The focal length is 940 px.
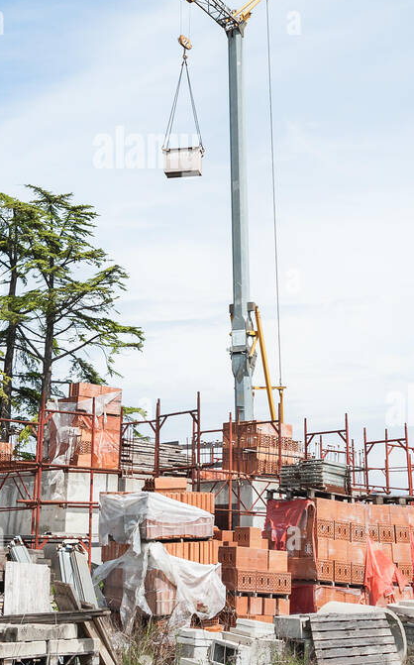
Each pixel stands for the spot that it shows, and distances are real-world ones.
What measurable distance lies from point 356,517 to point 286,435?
405cm

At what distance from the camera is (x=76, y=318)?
31.7 m

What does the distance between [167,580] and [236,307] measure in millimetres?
16169

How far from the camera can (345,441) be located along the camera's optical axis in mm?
25357

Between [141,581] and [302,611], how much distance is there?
4436mm

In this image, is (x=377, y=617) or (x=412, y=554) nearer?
(x=377, y=617)

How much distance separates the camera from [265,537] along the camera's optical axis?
20.1m

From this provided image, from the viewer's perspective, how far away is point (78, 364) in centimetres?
3171

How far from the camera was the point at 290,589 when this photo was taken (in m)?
18.9

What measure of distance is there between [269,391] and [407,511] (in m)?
9.36

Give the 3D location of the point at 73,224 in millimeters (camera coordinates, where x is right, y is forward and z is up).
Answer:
(-4655, 32503, 3757)

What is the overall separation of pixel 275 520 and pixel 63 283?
14427 millimetres

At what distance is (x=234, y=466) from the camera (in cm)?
2265

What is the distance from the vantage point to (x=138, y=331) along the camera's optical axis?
1253 inches

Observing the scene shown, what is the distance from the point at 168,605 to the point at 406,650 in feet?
12.8

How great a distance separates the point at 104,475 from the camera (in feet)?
69.7

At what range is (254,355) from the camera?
3061cm

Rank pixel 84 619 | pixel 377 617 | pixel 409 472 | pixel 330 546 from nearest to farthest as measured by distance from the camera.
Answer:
pixel 84 619 → pixel 377 617 → pixel 330 546 → pixel 409 472

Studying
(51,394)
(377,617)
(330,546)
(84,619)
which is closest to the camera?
(84,619)

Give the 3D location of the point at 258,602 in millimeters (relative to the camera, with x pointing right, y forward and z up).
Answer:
(918, 18148, -4852)

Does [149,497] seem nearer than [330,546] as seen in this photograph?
Yes

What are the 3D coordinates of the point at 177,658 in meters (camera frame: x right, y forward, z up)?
(-0.43, 13.75, -4.44)

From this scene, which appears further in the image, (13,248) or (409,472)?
(13,248)
